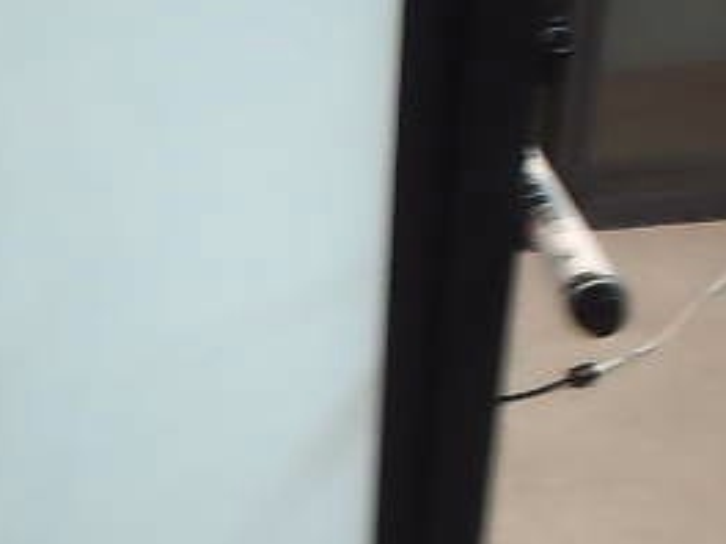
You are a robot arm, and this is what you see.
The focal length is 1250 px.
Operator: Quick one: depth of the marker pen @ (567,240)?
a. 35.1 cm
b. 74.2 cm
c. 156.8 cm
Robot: a. 35.1 cm
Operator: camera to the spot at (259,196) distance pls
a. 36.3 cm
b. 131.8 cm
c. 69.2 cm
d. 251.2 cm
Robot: a. 36.3 cm
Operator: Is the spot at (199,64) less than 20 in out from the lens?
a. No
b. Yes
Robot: b. Yes
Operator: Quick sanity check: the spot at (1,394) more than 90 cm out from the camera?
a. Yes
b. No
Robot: b. No
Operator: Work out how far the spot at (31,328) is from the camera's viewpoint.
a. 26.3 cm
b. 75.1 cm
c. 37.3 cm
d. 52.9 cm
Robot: c. 37.3 cm
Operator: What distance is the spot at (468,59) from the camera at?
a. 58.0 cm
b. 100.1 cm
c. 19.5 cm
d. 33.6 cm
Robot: d. 33.6 cm
